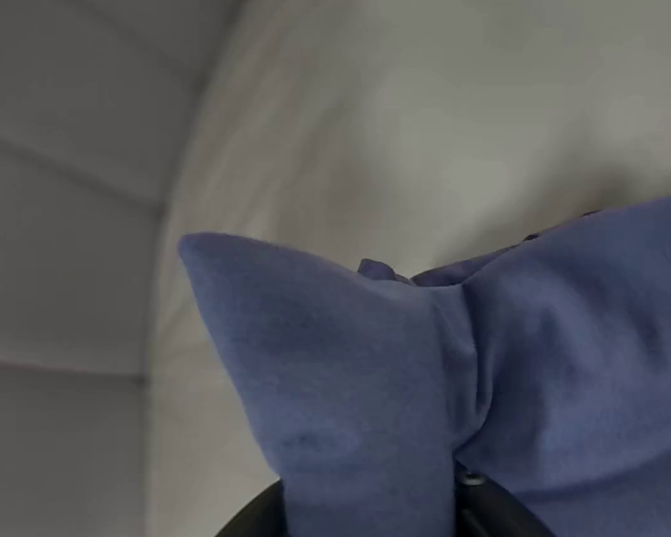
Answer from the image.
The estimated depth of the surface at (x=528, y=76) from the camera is 0.160 m.
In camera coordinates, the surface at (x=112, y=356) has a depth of 0.266 m.
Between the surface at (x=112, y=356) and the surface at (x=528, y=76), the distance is 0.356 m.
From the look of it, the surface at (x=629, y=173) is 0.120 m from the camera.
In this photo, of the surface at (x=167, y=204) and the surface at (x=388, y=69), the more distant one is the surface at (x=167, y=204).
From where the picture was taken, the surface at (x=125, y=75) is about 0.275 m away.
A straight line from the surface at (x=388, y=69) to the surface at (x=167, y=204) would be 0.227 m long.
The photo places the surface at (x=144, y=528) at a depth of 0.253 m.
